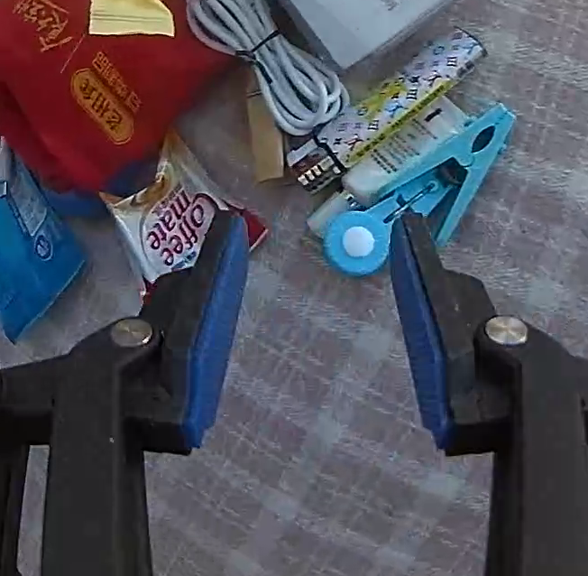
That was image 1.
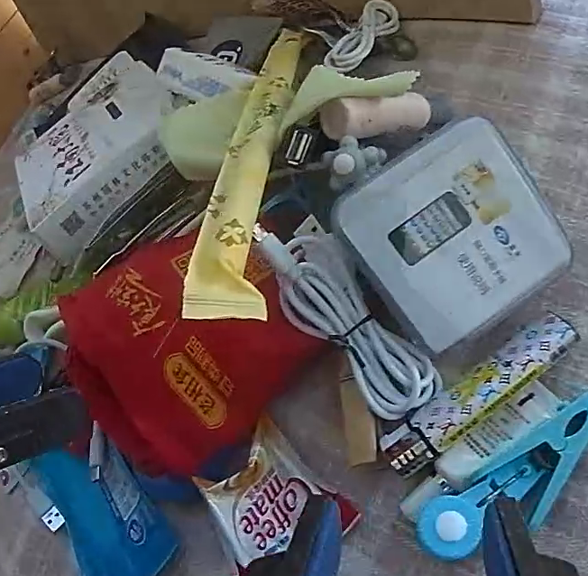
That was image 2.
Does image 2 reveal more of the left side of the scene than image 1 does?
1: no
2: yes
2
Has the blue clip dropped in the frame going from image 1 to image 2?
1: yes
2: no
1
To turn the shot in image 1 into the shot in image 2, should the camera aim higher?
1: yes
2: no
1
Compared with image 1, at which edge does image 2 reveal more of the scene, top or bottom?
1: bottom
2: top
2
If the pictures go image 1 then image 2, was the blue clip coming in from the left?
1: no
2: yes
2
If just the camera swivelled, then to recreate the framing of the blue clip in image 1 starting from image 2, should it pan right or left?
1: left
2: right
2
